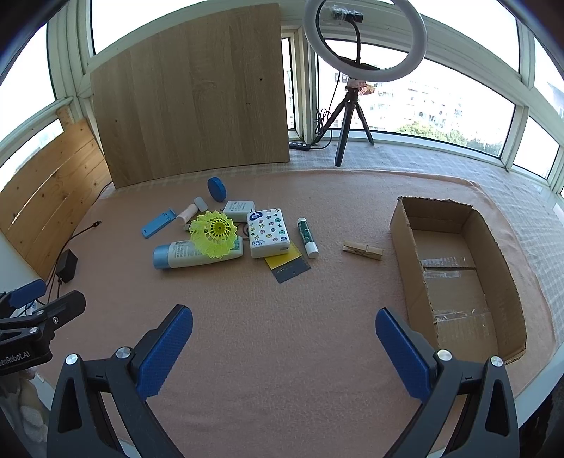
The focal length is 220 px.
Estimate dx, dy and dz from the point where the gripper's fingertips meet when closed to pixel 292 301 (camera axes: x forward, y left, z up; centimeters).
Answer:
(13.8, -1.1, -3.4)

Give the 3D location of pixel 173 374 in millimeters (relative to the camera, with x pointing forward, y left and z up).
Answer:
(206, 134, -159)

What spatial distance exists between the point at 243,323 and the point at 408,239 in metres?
0.233

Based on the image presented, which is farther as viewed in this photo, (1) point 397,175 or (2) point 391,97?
(2) point 391,97

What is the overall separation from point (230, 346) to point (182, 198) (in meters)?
0.340

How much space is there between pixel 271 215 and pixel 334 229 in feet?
0.335

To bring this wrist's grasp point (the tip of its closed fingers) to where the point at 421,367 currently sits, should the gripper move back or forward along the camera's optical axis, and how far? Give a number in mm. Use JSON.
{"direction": "back", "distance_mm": 72}

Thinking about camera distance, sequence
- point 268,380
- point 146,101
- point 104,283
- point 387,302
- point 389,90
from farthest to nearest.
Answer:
point 389,90 → point 146,101 → point 104,283 → point 387,302 → point 268,380

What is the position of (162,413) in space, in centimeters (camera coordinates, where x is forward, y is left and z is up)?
(17.0, 14.4, -20.2)

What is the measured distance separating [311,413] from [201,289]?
21.4 cm

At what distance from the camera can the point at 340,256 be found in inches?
12.03

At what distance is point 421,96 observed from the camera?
1.506ft

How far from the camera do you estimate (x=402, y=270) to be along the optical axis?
10.47 inches

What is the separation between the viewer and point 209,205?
40.6cm

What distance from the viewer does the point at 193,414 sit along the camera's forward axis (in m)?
0.174

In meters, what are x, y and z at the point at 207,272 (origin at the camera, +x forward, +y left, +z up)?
(0.304, 0.111, -0.041)

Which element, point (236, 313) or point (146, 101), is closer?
point (236, 313)

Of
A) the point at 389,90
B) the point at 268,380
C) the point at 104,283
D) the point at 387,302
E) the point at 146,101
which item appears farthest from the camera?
the point at 389,90

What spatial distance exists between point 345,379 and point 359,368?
2.0 cm

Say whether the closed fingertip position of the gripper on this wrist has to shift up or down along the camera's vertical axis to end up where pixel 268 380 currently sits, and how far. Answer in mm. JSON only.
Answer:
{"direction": "down", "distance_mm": 112}

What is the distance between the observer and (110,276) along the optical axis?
12.16 inches

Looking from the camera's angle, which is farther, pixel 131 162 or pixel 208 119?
pixel 131 162

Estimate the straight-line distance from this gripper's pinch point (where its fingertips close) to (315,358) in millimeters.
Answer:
131

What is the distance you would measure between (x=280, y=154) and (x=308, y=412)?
49.6 centimetres

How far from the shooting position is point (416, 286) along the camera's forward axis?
0.217 metres

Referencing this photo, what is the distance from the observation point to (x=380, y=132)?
22.57 inches

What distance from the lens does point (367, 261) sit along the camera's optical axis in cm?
29.6
